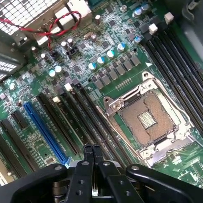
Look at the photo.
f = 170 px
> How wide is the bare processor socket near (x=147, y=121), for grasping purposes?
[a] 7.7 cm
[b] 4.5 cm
a
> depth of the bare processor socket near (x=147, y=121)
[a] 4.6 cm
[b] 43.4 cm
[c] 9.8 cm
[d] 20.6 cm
d
